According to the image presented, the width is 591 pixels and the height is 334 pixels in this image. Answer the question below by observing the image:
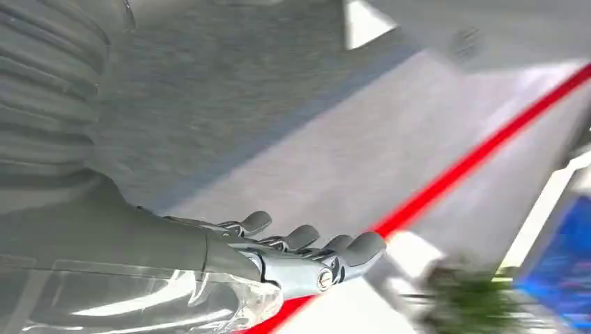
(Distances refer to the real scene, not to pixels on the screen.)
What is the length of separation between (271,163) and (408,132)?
1002 millimetres

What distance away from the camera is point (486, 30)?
79.1 cm

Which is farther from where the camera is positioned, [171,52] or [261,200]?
[261,200]

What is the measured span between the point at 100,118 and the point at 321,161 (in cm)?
98.5

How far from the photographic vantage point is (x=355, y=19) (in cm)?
120.8

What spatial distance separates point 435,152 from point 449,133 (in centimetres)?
18.0

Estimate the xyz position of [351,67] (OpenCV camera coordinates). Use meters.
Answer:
(0.249, -0.458, 1.351)

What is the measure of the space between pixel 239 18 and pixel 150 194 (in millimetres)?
688

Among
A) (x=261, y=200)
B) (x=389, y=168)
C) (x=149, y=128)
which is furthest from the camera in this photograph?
(x=389, y=168)

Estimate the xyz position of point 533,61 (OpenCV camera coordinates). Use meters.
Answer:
(0.593, -0.269, 0.746)

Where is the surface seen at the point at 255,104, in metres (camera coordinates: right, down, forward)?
(-0.157, -0.249, 1.166)

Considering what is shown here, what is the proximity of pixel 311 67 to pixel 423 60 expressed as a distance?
2.572 feet

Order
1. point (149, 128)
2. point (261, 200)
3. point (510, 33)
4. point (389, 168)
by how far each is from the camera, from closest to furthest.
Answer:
point (510, 33), point (149, 128), point (261, 200), point (389, 168)

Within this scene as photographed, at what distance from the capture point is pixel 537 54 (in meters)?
0.73

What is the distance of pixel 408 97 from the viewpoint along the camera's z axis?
5.665 ft

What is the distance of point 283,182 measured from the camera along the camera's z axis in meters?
1.46

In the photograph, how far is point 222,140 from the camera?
1157 mm

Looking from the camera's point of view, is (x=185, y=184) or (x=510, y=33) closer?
(x=510, y=33)

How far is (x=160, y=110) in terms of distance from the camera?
970 millimetres

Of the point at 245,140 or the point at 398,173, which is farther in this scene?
the point at 398,173

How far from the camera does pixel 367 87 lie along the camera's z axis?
1478 millimetres

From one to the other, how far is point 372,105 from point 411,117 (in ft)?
1.35

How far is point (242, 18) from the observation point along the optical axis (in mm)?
975
